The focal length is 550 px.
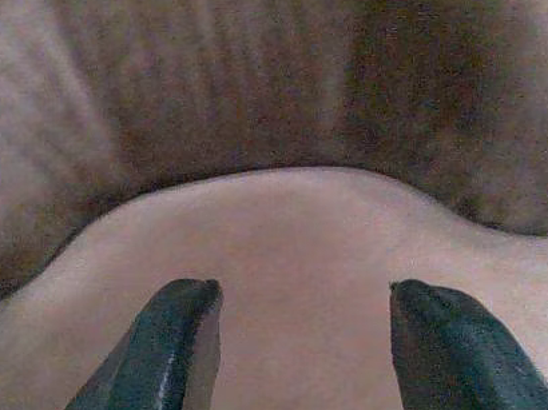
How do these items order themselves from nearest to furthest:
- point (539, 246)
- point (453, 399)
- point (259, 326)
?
point (453, 399)
point (259, 326)
point (539, 246)

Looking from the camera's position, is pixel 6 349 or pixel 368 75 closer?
pixel 6 349

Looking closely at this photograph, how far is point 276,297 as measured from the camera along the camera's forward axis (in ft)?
1.88

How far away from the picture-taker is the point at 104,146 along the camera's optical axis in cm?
74.0

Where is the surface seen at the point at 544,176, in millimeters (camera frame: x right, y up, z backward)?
(293, 30, -593)

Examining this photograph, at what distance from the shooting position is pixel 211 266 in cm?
62.5

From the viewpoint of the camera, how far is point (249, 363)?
1.682ft

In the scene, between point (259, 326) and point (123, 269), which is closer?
point (259, 326)

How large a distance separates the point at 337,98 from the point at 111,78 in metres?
0.30

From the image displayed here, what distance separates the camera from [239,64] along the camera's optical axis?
73.0cm

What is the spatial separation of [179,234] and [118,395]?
25.24 inches

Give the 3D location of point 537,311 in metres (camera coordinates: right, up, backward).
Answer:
(0.274, -0.111, -0.557)

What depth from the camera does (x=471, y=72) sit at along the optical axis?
24.07 inches

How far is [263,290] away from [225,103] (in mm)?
289

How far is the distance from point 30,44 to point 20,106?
0.08 metres

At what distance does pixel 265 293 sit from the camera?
0.58 metres

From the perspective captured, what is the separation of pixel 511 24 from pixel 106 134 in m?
0.51

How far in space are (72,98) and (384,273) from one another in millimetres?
449

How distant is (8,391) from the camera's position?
0.54m

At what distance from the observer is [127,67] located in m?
0.72

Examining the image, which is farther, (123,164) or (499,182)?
(123,164)

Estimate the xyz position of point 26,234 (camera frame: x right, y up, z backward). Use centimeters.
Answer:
(-30.9, -3.7, -66.4)

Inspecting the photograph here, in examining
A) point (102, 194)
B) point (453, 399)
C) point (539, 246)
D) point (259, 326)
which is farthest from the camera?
point (102, 194)
